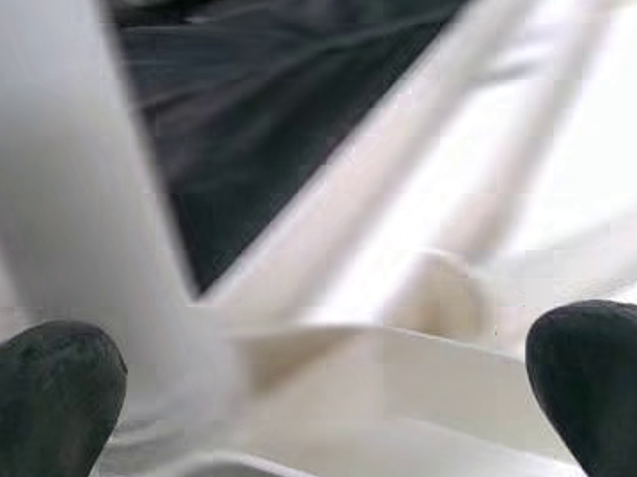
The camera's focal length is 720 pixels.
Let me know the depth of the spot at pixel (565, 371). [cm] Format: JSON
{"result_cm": 9.5}
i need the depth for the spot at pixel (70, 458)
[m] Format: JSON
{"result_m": 0.081}
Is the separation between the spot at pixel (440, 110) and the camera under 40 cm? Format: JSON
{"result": true}
